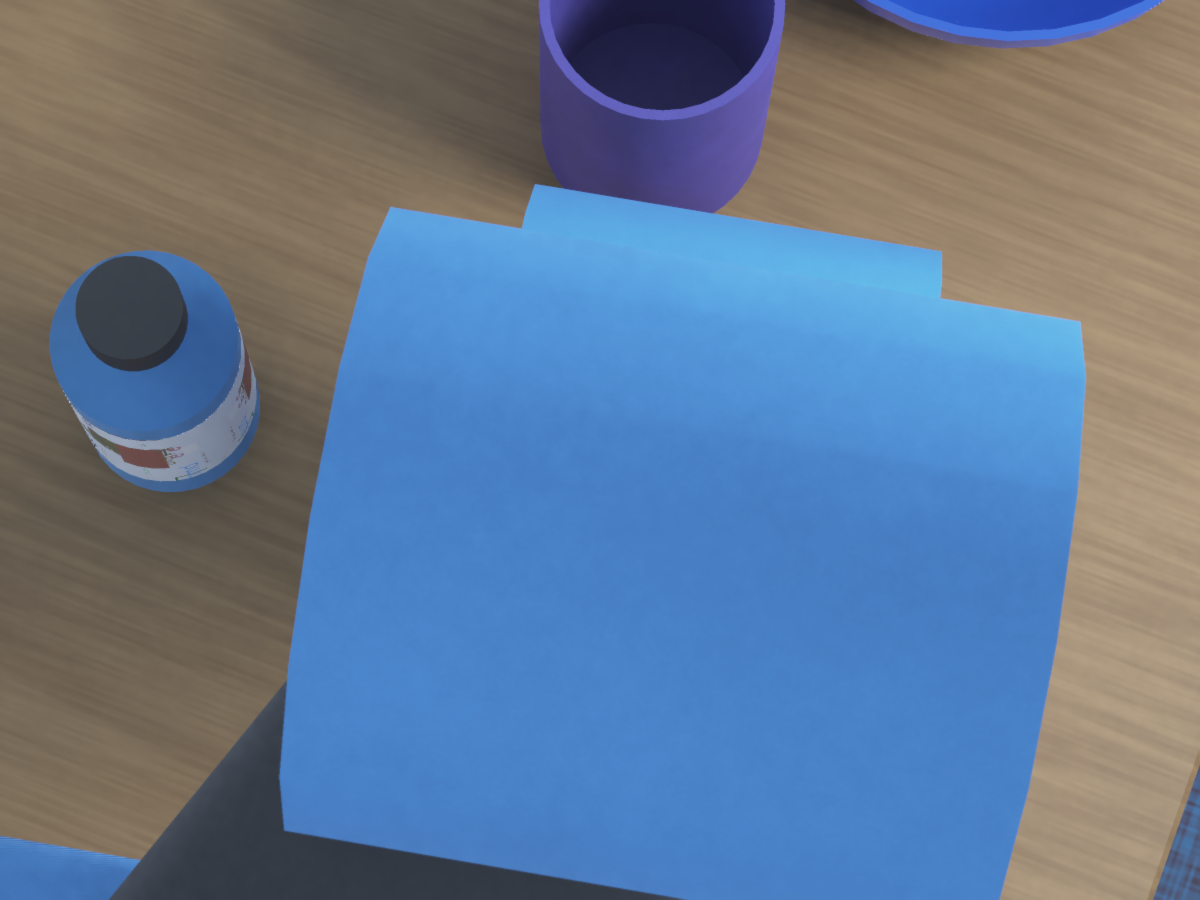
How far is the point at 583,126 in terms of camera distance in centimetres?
98.5

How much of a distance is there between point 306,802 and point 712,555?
0.243ft

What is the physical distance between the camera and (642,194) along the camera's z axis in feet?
3.357

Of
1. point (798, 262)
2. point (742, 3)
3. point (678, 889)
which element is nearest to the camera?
point (678, 889)

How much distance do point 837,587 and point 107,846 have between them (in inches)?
22.79

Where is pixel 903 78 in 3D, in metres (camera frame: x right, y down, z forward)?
(0.097, -0.118, 1.071)

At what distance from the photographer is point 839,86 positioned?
1070 millimetres

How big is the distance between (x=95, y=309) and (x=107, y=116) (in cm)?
14.7

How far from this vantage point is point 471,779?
483mm

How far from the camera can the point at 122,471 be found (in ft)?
3.360

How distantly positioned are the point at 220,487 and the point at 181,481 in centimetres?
1.6

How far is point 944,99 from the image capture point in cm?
106.9

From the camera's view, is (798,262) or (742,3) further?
(742,3)

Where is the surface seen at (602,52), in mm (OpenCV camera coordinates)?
(1, -126, 1067)

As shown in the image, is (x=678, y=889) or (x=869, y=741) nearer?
(x=869, y=741)

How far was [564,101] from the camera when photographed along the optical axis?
98.2cm

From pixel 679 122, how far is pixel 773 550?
502 millimetres

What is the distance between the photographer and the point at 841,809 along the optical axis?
0.478 metres

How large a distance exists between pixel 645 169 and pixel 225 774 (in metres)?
0.456

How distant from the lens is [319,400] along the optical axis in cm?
104.3

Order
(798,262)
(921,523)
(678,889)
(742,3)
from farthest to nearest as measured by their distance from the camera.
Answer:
1. (742,3)
2. (798,262)
3. (678,889)
4. (921,523)

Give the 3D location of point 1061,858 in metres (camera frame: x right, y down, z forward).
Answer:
(0.139, 0.123, 1.012)
